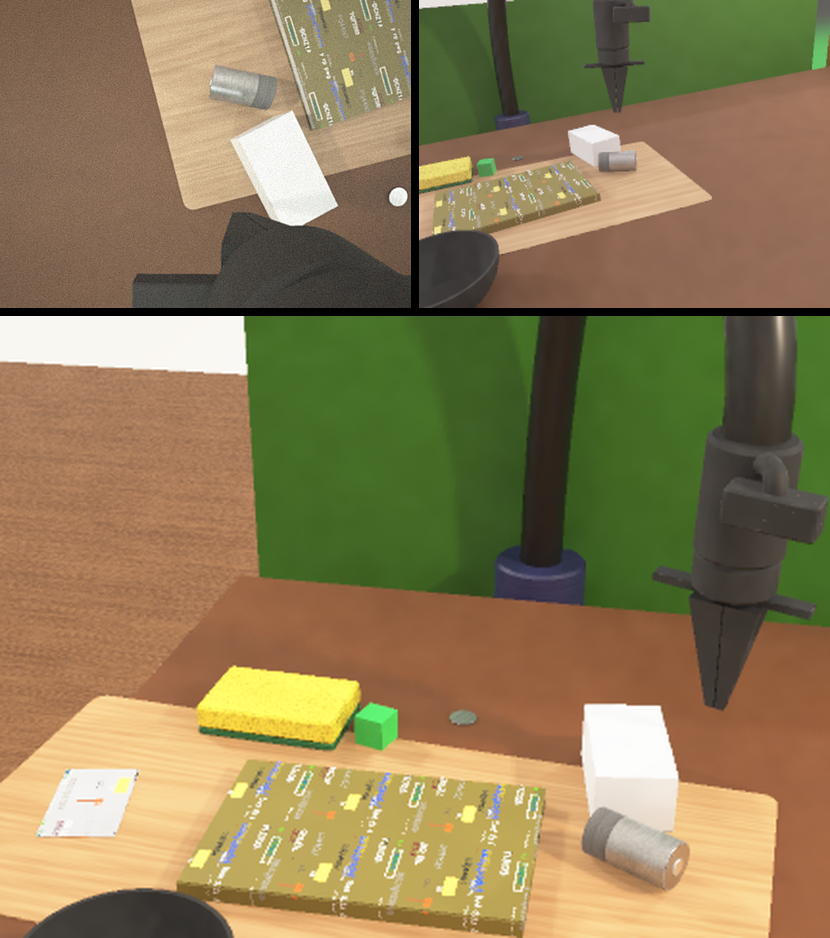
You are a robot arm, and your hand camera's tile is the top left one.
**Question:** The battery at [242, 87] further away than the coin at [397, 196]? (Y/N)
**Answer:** N

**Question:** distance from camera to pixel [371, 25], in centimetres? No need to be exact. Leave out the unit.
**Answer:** 21

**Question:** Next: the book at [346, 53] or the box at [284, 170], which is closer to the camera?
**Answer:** box

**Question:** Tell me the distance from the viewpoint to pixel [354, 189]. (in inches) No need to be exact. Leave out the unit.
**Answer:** 9

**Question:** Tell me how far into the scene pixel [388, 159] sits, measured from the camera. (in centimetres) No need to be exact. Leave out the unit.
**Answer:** 24

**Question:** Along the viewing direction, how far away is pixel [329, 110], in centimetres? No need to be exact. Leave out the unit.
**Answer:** 22

